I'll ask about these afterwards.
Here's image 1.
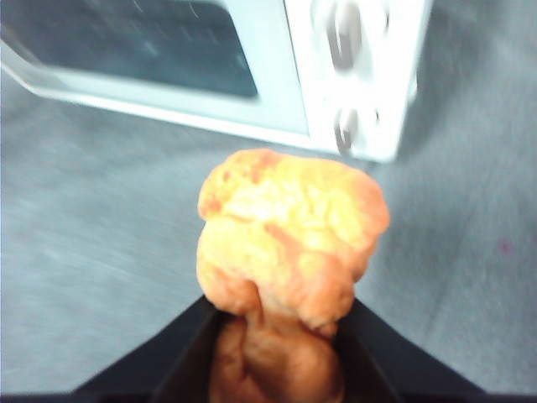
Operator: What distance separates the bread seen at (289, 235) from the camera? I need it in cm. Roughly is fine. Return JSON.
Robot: {"result_cm": 9}
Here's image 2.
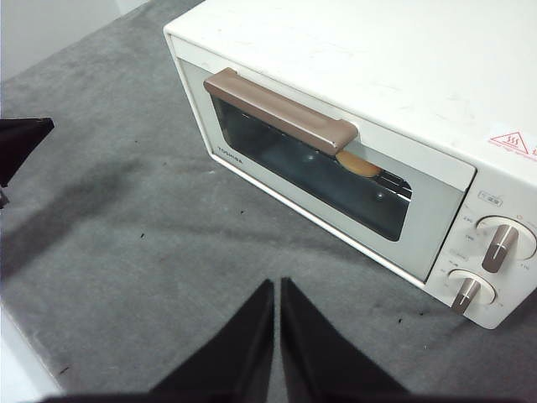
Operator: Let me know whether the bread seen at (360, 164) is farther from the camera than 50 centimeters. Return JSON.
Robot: {"result": false}
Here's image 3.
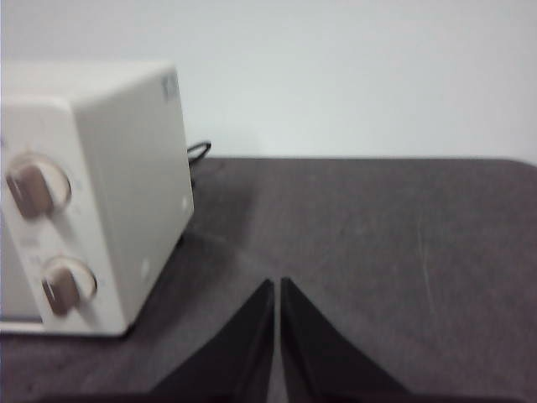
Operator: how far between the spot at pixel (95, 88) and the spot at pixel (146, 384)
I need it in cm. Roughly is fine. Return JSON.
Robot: {"result_cm": 21}
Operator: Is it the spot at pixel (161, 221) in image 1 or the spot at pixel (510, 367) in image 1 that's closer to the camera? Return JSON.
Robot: {"result": "spot at pixel (510, 367) in image 1"}
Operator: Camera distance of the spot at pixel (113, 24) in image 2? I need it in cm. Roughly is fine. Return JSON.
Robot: {"result_cm": 80}
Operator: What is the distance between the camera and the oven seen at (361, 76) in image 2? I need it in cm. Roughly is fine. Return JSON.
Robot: {"result_cm": 28}
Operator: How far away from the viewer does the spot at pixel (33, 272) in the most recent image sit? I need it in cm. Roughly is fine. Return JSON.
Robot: {"result_cm": 27}
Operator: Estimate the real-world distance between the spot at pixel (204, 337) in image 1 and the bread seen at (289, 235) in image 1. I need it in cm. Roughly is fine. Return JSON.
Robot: {"result_cm": 3}
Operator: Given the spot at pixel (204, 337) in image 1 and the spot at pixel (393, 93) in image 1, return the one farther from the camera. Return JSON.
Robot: {"result": "spot at pixel (393, 93) in image 1"}
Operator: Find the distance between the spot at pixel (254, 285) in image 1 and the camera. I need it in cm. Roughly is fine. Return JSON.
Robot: {"result_cm": 9}
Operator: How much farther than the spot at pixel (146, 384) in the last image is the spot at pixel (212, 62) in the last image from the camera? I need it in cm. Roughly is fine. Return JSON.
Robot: {"result_cm": 38}
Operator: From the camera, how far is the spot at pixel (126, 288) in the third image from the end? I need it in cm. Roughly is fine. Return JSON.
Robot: {"result_cm": 32}
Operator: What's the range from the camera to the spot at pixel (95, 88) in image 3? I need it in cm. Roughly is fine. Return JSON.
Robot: {"result_cm": 24}
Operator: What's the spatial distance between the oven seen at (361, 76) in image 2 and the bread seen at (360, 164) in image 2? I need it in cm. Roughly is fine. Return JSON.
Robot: {"result_cm": 7}
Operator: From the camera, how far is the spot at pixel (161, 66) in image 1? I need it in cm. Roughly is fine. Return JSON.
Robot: {"result_cm": 29}
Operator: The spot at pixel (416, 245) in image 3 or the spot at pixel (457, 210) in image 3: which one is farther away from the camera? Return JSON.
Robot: {"result": "spot at pixel (457, 210) in image 3"}
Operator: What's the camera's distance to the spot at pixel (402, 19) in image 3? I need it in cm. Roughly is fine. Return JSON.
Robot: {"result_cm": 62}
